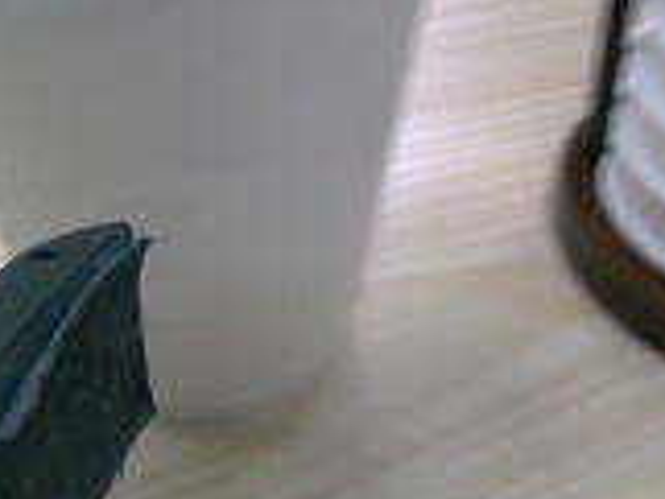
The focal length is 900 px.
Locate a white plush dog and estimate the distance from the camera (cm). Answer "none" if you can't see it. none
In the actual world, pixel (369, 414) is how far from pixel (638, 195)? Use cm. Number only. 7.5
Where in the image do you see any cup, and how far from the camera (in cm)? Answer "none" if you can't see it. (159, 72), 11.0 centimeters
